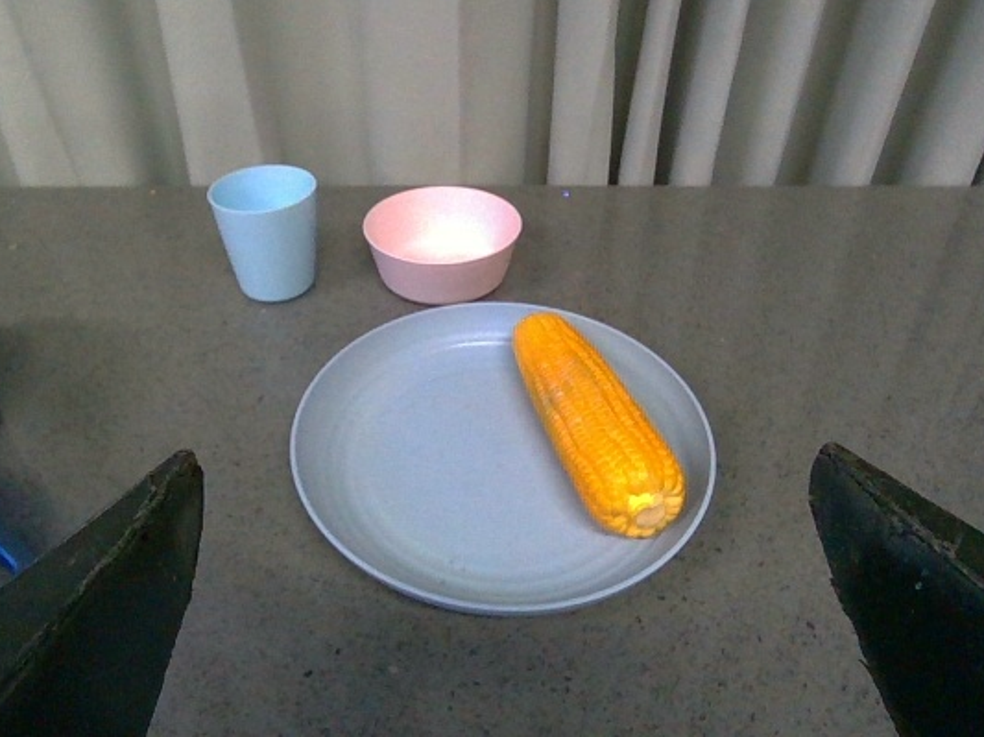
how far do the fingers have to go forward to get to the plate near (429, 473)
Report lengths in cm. The approach-axis offset between the TCP and the plate near (429, 473) is 22.3 cm.
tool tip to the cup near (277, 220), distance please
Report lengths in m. From the fingertips, the distance to the cup near (277, 220) comes to 0.426 m.
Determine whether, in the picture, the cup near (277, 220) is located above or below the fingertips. The cup near (277, 220) appears above the fingertips in the picture.
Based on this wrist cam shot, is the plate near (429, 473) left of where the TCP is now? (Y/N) Y
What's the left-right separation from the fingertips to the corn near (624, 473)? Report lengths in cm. Measured left/right from the fingertips, the corn near (624, 473) sits 7.6 cm to the right.
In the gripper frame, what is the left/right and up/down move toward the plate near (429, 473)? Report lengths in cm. In the tool frame, pointing the fingers straight at the plate near (429, 473) calls for a shift of 1.7 cm to the left and 21.1 cm down.
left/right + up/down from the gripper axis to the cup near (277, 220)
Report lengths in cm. The alignment correction needed for the cup near (277, 220) in the end effector's frame is 12.3 cm to the left and 13.3 cm down.
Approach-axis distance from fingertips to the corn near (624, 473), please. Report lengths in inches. Projected onto the approach axis, the distance from the fingertips to the corn near (624, 473) comes to 7.2 in.
